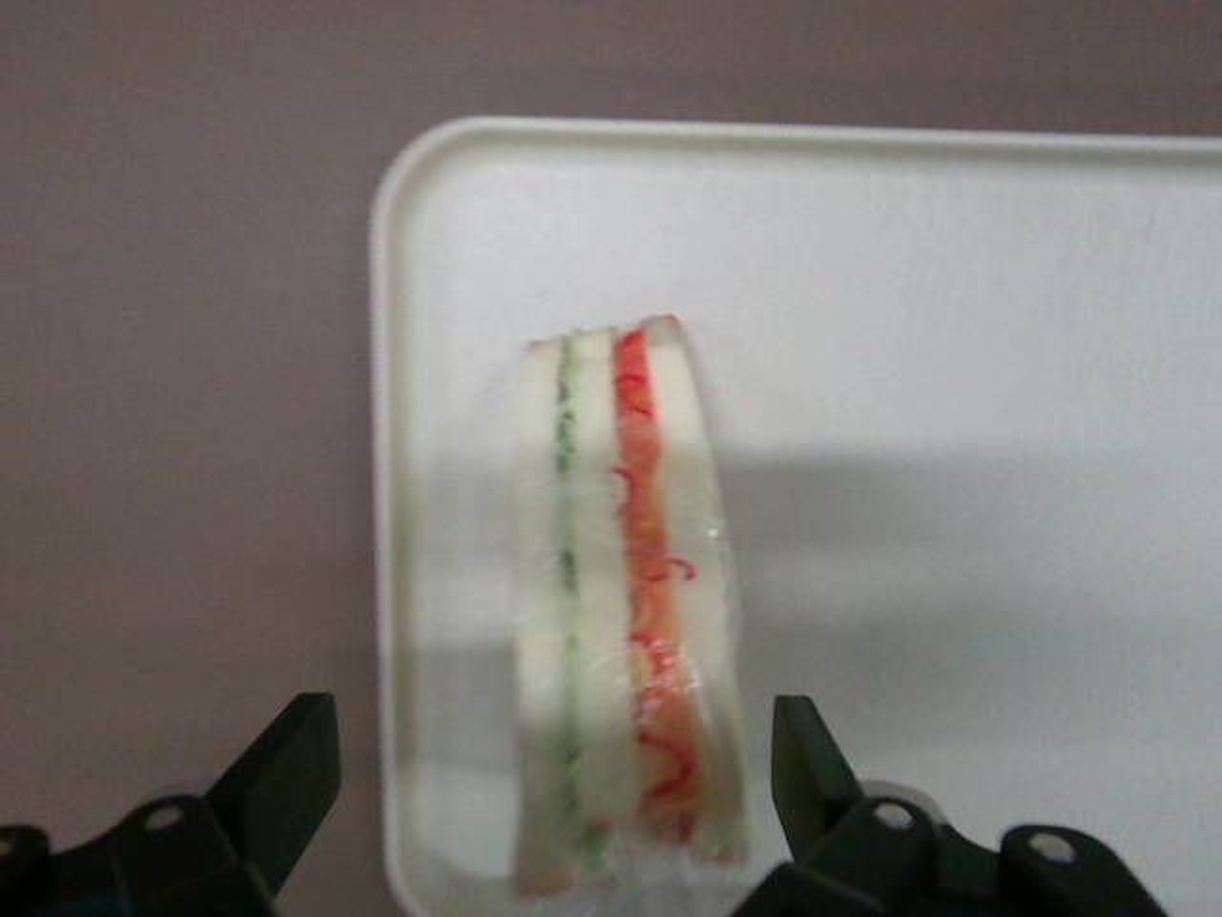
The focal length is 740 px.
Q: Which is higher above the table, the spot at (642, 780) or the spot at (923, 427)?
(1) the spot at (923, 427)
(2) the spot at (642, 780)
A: 2
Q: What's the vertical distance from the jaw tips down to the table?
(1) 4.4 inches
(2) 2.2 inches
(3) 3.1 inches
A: 3
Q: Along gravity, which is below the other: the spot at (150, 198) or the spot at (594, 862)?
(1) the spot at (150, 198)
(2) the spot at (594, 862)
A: 1
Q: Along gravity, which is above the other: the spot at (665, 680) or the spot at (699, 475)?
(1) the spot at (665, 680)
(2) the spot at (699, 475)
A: 1
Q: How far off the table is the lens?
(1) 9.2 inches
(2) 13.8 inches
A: 1
